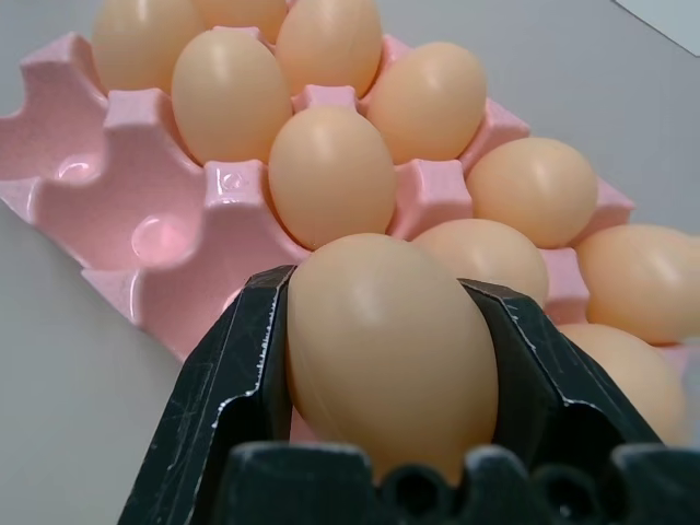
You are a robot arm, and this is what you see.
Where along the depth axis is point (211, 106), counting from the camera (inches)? About 5 in
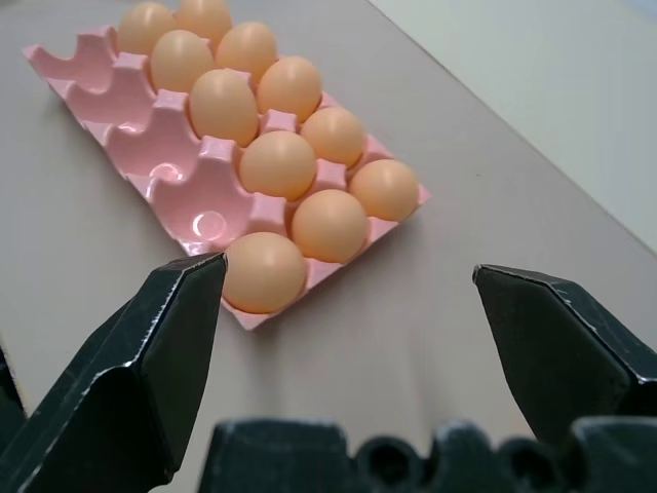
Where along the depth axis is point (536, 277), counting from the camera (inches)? About 3 in
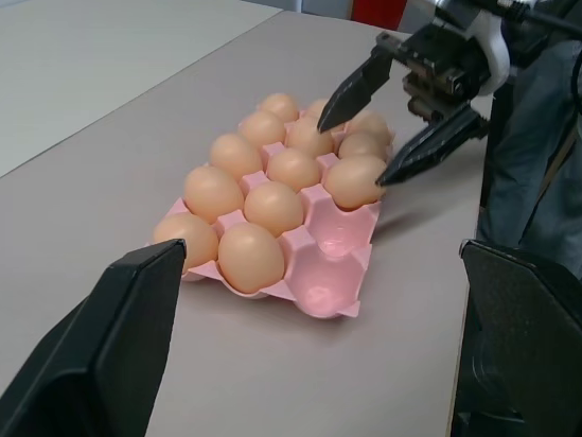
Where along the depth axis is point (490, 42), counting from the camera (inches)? About 11 in
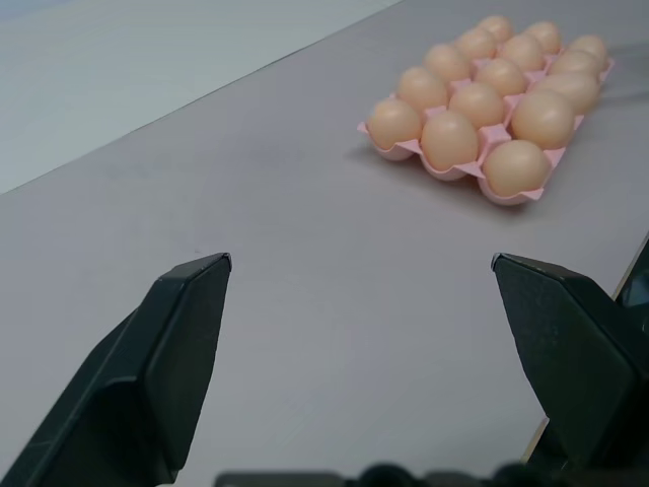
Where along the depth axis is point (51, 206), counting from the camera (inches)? About 12 in
